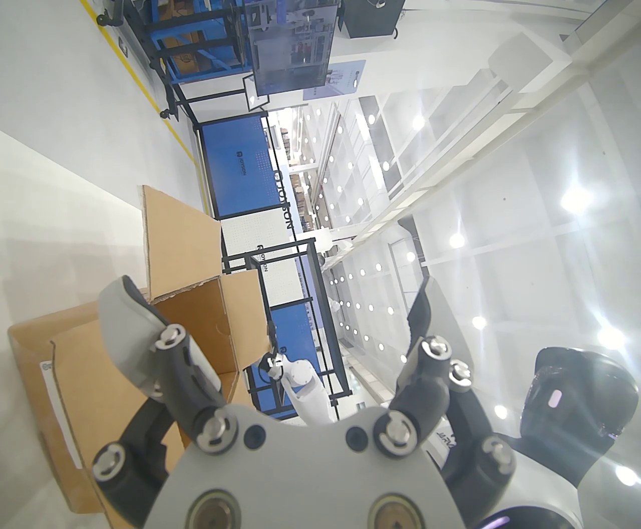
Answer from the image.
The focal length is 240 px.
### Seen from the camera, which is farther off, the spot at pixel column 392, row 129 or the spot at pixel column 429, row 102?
The spot at pixel column 392, row 129 is farther.

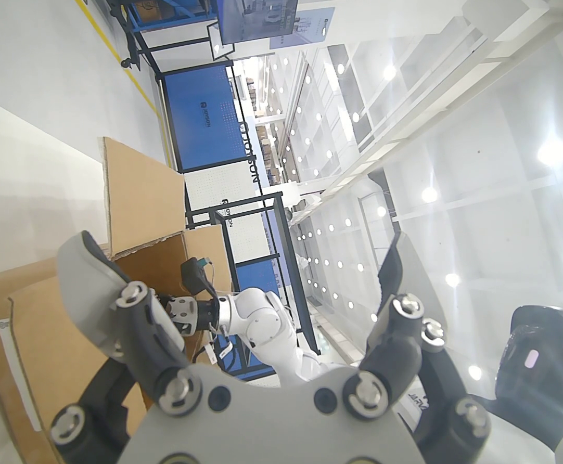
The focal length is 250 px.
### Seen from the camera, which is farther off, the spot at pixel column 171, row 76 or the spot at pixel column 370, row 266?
The spot at pixel column 370, row 266 is farther.

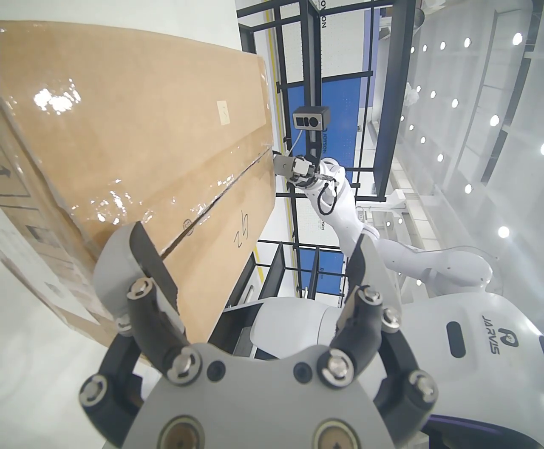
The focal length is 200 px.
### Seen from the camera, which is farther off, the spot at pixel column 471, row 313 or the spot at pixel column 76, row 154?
The spot at pixel column 471, row 313 is farther.

